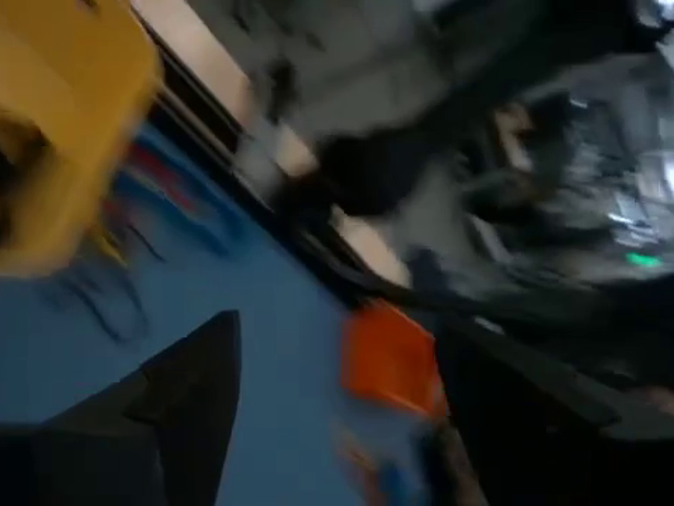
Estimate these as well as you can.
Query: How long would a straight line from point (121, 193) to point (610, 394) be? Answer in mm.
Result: roughly 336 millimetres
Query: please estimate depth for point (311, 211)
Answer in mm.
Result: roughly 482 millimetres
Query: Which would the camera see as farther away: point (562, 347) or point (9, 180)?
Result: point (562, 347)
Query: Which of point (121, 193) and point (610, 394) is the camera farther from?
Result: point (121, 193)
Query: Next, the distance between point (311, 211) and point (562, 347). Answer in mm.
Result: roughly 405 millimetres
